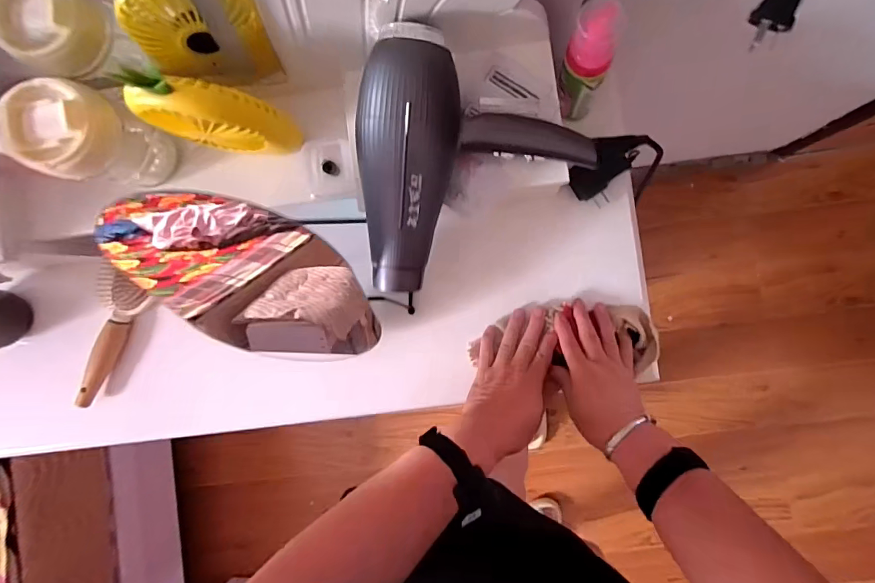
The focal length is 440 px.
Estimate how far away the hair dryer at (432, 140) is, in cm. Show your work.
Edges: (355, 153), (662, 153)
Physical size ≈ 26.4 cm
Size in the image = 662 - 355 = 307 px
Depth = focal length · physical size / size in the image = 440 · 26.4 / 307 = 37.8 cm
